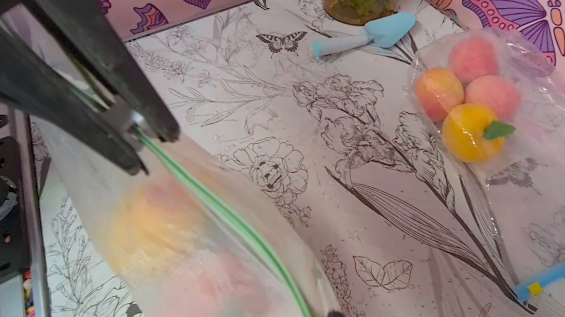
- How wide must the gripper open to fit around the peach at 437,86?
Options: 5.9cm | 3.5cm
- 5.9cm
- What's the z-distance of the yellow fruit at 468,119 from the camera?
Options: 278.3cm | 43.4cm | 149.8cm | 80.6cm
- 43.4cm
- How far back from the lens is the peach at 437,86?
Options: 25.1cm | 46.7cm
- 46.7cm
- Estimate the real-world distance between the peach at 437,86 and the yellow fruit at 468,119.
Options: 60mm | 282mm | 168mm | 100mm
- 60mm
